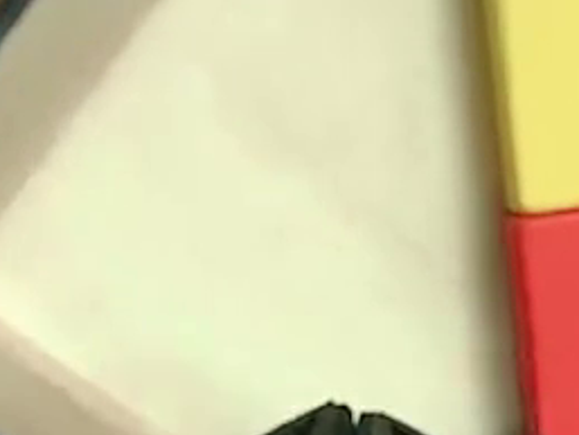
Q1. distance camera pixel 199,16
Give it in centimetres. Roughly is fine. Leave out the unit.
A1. 13

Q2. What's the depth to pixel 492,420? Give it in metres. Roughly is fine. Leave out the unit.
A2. 0.14

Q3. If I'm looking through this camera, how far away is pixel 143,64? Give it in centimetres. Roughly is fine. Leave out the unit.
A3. 13

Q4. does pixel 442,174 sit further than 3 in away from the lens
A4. Yep.

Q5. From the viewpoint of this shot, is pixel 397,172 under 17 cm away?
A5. Yep.

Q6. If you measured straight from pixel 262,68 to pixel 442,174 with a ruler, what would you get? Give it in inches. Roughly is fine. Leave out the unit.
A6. 1

